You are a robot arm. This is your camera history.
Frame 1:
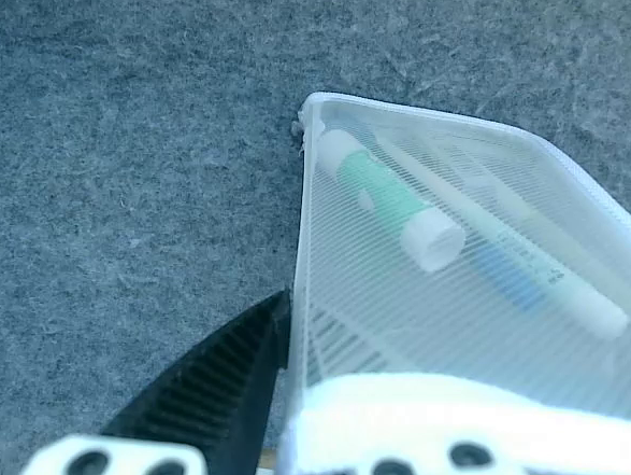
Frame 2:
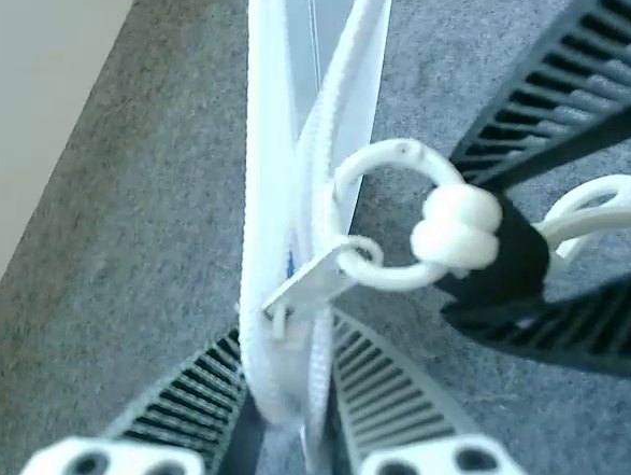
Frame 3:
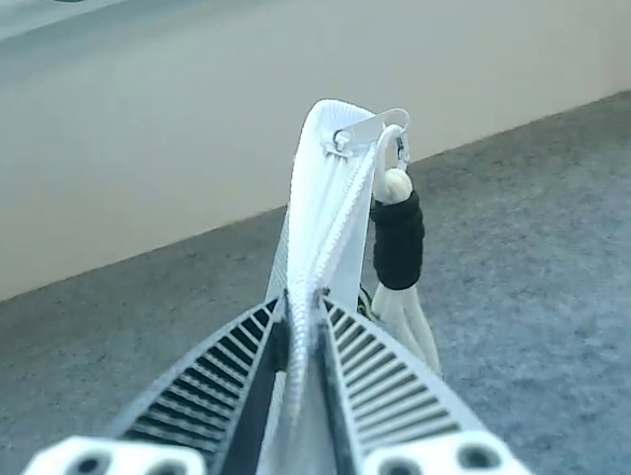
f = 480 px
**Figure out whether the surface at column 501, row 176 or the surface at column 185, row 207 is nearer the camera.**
I'd say the surface at column 501, row 176.

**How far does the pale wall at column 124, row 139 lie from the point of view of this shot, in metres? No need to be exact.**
Approximately 0.54 m.

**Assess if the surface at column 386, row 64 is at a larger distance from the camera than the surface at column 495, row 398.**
Yes

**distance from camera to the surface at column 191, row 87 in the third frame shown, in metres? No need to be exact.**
Estimated at 0.53 m.

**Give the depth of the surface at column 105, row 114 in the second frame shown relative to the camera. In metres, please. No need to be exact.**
It's about 0.40 m away.

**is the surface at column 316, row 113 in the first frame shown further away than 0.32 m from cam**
No

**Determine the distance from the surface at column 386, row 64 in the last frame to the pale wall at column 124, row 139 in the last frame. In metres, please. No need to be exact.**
About 0.31 m.

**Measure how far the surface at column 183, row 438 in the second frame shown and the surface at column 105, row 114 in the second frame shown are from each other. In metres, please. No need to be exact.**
That's roughly 0.39 m.

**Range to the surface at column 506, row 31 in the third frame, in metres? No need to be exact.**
Depth: 0.56 m.

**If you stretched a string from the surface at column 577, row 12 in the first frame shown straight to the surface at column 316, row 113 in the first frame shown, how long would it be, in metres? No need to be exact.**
Roughly 0.14 m in a straight line.

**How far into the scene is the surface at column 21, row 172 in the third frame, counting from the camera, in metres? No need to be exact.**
About 0.54 m.

